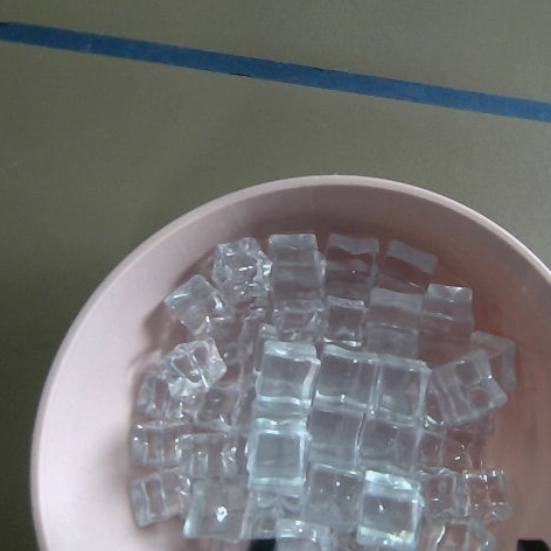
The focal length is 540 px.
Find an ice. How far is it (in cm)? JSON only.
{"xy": [390, 509], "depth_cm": 22.9}
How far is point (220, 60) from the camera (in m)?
0.28
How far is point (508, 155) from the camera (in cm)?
28.6
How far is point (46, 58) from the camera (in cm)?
27.2
